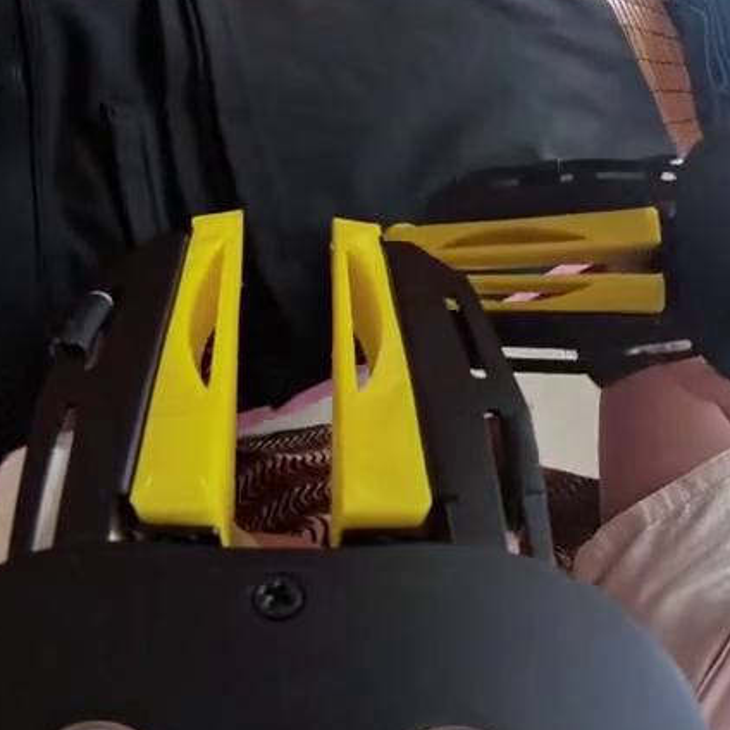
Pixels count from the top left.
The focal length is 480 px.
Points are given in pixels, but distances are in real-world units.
The distance from point x=403, y=116 to point x=348, y=162 is 4.9 centimeters.
From the viewpoint of this photo, point x=348, y=162 is 22.1 centimeters away.
The picture puts point x=403, y=116 at a depth of 23.8 centimeters.
The distance between the camera and point x=660, y=69 comes out to 46.8 centimeters.
From the viewpoint of this photo, point x=23, y=74 is 13.3 centimeters away.
